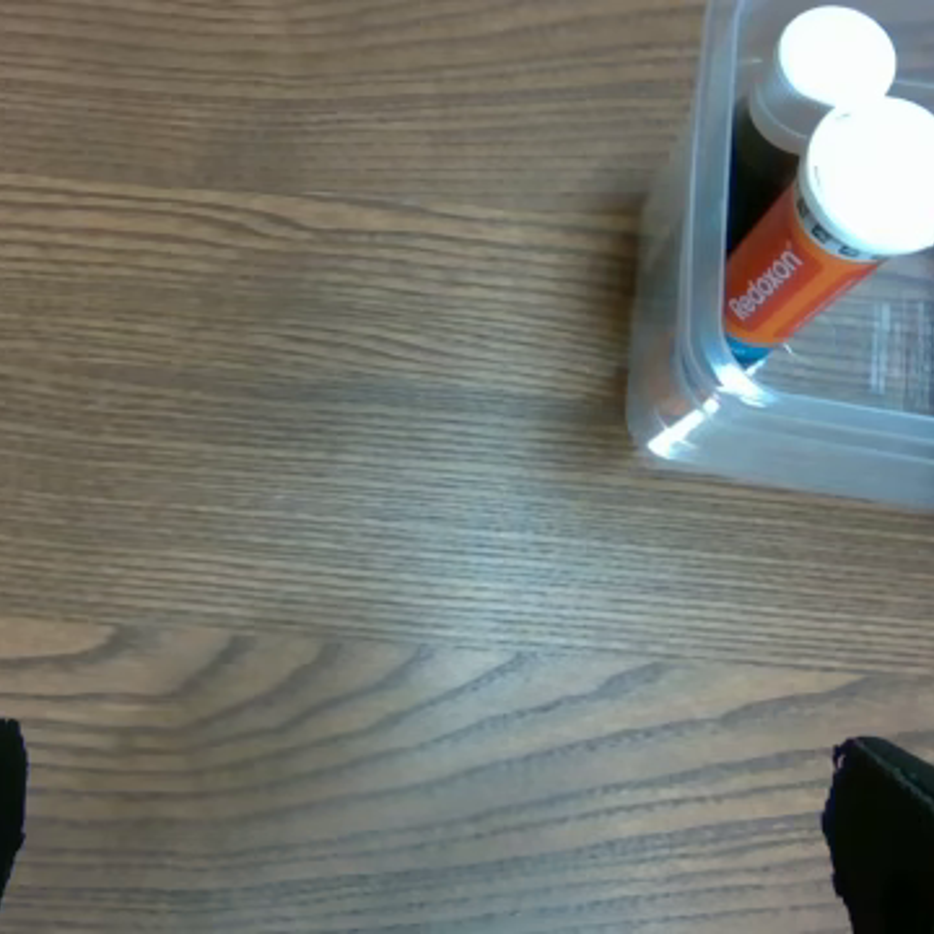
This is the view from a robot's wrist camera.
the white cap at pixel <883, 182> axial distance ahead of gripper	10.9 cm
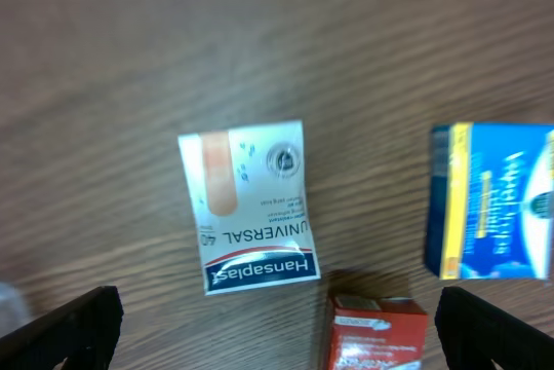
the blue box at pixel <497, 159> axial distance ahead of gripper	14.4 cm
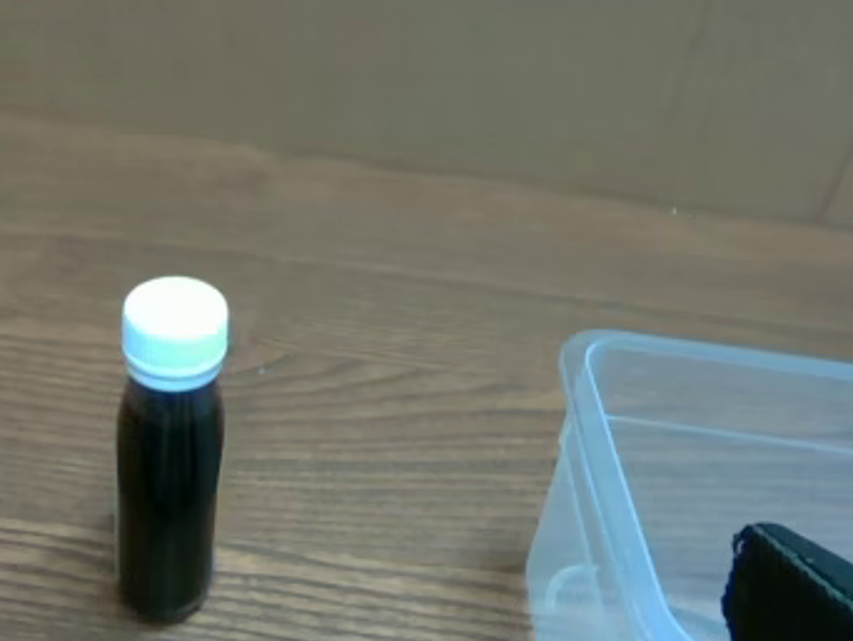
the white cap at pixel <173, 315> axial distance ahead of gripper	12.6 cm
